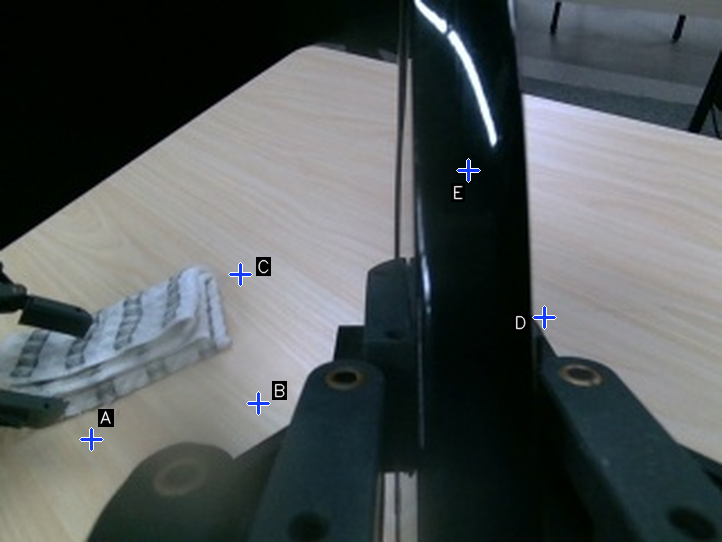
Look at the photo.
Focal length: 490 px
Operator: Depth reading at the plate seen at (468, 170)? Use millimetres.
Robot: 66 mm.
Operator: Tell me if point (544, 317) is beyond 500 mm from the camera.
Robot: No.
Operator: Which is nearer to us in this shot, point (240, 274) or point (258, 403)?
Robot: Point (258, 403).
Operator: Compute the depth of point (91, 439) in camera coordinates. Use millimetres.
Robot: 326 mm.
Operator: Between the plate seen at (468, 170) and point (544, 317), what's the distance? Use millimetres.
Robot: 264 mm.
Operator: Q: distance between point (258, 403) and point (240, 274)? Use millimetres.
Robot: 117 mm.
